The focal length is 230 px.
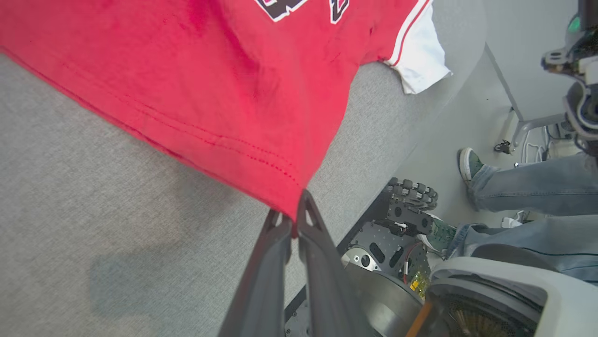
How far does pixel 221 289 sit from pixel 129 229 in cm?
8.5

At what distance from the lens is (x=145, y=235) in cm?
16.0

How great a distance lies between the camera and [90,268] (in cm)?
14.3

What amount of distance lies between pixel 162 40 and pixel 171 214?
0.382 ft

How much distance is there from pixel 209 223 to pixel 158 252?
1.56 inches

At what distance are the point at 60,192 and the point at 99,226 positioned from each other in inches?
1.20

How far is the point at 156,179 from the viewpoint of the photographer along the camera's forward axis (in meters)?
0.16

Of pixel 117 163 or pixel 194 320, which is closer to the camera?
pixel 117 163

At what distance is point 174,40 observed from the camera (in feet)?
0.46

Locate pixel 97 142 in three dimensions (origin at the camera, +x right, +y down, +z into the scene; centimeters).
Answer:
(-13.2, -2.4, 14.6)

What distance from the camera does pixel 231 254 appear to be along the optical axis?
19.3 cm

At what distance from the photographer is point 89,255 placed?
14.3cm

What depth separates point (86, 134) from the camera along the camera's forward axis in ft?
0.47

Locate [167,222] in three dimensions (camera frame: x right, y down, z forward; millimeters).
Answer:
(-96, 32, 167)

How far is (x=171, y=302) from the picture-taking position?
0.17m

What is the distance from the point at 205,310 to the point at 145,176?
0.11 meters

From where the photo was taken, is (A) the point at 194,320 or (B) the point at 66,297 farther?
(A) the point at 194,320

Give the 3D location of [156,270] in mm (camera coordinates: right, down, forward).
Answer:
(-103, 67, 164)

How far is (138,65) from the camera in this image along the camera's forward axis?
5.34 inches

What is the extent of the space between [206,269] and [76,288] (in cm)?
8.1

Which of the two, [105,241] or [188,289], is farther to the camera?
[188,289]
